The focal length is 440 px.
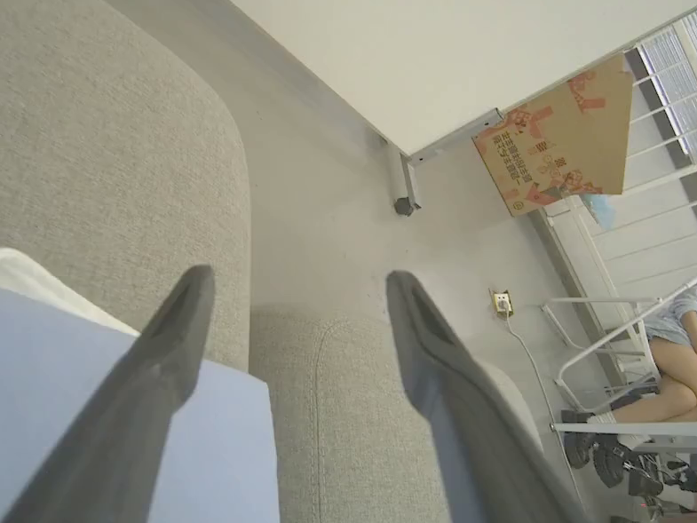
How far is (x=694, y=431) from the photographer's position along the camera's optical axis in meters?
1.77

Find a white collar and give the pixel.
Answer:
[0, 262]

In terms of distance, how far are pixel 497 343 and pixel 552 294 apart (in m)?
0.94

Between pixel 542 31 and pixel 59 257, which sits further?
pixel 542 31

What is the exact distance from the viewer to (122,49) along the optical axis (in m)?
0.28

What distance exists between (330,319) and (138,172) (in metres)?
0.23

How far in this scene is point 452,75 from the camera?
1156 mm

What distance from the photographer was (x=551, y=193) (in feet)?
7.11

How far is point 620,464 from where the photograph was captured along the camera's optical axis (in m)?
1.92

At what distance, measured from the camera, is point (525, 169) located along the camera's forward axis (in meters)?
2.24

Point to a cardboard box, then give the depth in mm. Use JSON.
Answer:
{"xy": [558, 138], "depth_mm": 2158}

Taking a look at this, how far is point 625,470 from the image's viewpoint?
191.3cm

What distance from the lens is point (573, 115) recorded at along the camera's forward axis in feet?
6.91

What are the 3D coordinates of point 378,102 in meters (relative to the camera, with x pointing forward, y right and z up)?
(1.212, 0.084, 0.437)

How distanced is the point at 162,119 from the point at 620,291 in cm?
286.1

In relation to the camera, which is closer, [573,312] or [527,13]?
[527,13]

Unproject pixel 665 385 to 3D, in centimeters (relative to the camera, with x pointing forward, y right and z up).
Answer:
(188.8, 122.5, -48.2)

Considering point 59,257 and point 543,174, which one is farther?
point 543,174

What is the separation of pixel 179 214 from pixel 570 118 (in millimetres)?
2256
